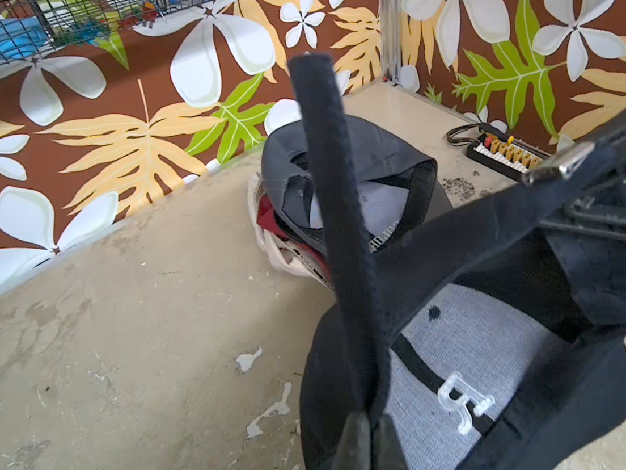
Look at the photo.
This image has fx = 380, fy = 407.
Which is nearest the camera out of the spot at pixel [140, 398] and the spot at pixel [521, 218]? Use a full sentence.
Between the spot at pixel [521, 218] and the spot at pixel [140, 398], the nearer to the camera turns out to be the spot at pixel [521, 218].
Find the depth of the spot at pixel [537, 91]. Use a full sentence.
In camera coordinates, the spot at pixel [537, 91] has a depth of 61.9cm.
Report the depth value at the spot at pixel [245, 278]. Use a full sentence.
From the look of it, the spot at pixel [245, 278] is 54.2cm from the camera.
Which has more distance from the camera: the spot at pixel [152, 179] or the spot at pixel [163, 24]? Use a full sentence.
From the camera's viewpoint, the farther of the spot at pixel [163, 24] and the spot at pixel [152, 179] is the spot at pixel [152, 179].
Depth reading at the spot at pixel [77, 210]? Use a full sentence.
The distance from the camera to the spot at pixel [77, 210] is 65.2cm.
Kindly provide the distance between the spot at pixel [521, 218] and the spot at pixel [152, 179]. Use a full sentence.
The distance from the spot at pixel [521, 218] to the spot at pixel [152, 179] is 66.9cm.
Length of the straight line joining the spot at pixel [245, 278] and the spot at pixel [77, 210]? Use a full sentence.
A straight line from the spot at pixel [245, 278] to the spot at pixel [77, 210] would be 30.3cm long.
